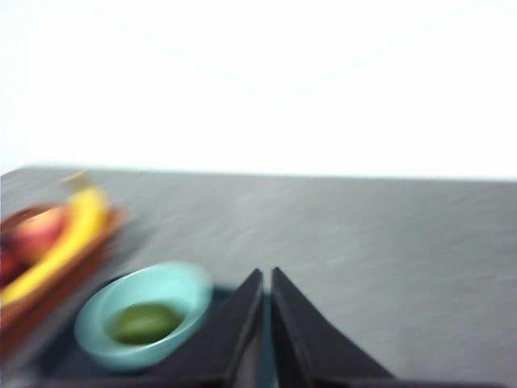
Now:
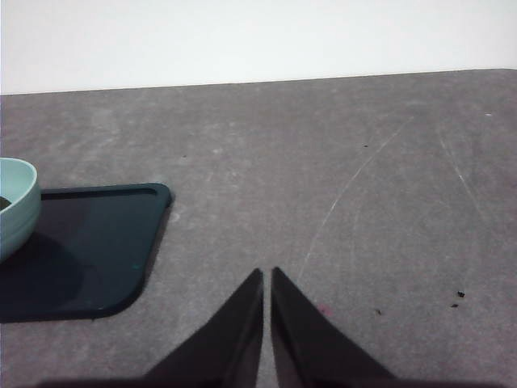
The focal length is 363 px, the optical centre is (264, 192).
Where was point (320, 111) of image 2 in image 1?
[444, 223]
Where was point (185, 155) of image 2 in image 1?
[313, 260]
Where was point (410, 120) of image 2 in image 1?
out of view
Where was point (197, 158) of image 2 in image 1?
[323, 265]
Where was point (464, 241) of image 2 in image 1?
out of view
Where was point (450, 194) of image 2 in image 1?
out of view
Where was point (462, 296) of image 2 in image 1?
out of view
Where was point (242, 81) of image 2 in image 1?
[365, 174]
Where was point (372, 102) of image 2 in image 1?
[502, 217]
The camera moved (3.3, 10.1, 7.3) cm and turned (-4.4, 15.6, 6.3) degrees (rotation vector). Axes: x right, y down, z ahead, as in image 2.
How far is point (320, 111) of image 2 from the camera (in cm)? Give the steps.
In image 1: (444, 223)
Lens distortion: small
Without the rotation = (444, 223) rotated by (4.4, -15.6, -6.3) degrees = (334, 180)
Parallax in y = 180 − 111 = 69 px
Pixels from centre = 180 − 192 = -12 px
Depth = (focal length × move down − pixels from centre × move ahead) / parallax = (363 × 10.1 − (-12) × 7.3) / 69 = (3666.3 − (-87.6)) / 69 = 3753.9 / 69 = 54.4 cm
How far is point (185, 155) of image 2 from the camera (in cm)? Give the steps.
In image 1: (313, 260)
Lens distortion: small
Without the rotation = (313, 260) rotated by (4.4, -15.6, -6.3) degrees = (219, 231)
Parallax in y = 231 − 155 = 76 px
Pixels from centre = 231 − 192 = 39 px
Depth = (focal length × move down − pixels from centre × move ahead) / parallax = (363 × 10.1 − 39 × 7.3) / 76 = (3666.3 − 284.7) / 76 = 3381.6 / 76 = 44.5 cm
